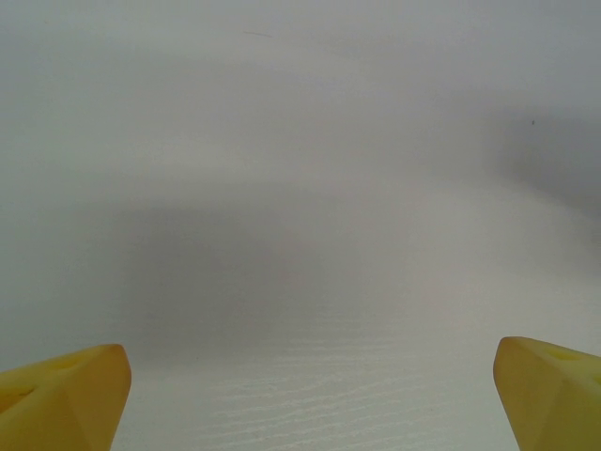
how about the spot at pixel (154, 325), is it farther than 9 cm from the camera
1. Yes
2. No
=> 1. Yes
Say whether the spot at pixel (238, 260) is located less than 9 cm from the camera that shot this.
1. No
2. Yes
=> 1. No
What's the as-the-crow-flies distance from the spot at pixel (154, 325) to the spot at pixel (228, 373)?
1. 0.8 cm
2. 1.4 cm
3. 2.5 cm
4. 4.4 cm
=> 4. 4.4 cm
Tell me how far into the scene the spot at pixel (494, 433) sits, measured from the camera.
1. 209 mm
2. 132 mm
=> 1. 209 mm
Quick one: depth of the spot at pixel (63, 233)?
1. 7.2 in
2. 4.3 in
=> 1. 7.2 in
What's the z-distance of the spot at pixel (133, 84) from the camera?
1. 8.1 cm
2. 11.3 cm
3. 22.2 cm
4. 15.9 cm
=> 3. 22.2 cm
